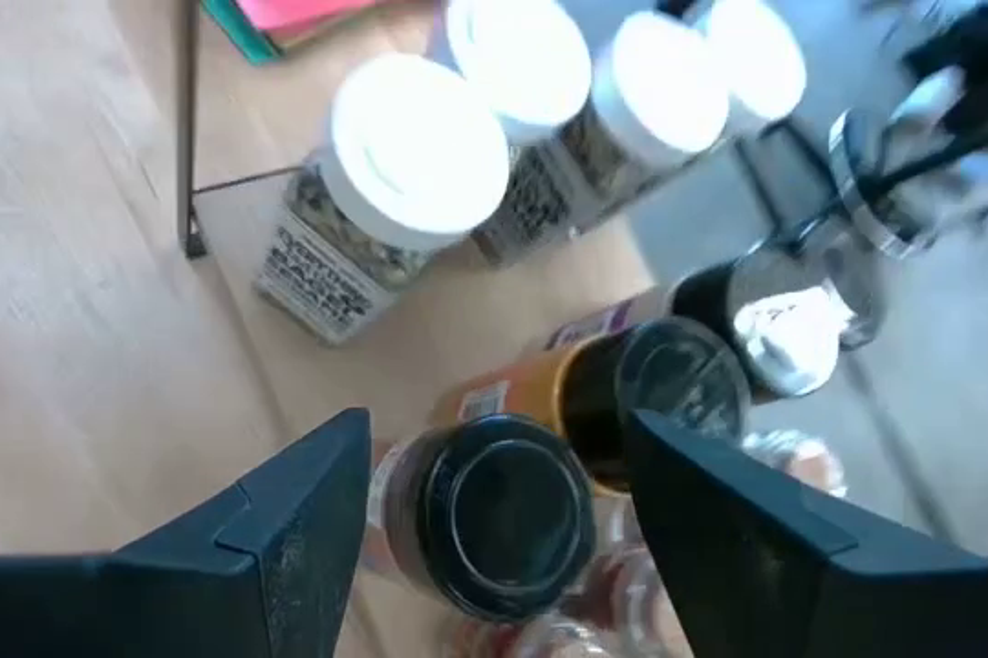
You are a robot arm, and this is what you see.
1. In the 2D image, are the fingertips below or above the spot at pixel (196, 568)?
above
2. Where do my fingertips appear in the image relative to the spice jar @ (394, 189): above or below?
below
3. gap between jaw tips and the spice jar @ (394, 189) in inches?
2
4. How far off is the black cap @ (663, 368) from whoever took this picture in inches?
6
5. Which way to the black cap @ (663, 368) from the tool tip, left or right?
right
